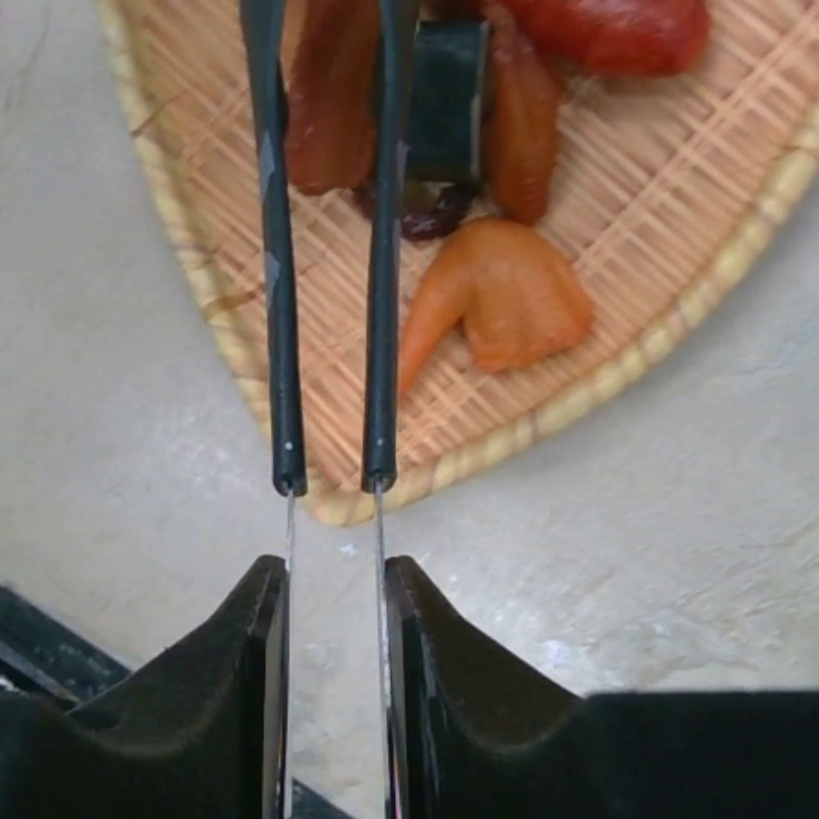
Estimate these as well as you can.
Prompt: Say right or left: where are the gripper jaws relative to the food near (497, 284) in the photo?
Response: Left.

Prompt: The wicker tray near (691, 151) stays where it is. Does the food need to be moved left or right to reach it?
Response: Right.

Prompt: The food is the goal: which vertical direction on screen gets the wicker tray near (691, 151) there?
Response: Down.

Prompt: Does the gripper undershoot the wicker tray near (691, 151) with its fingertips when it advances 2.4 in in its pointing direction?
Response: Yes.

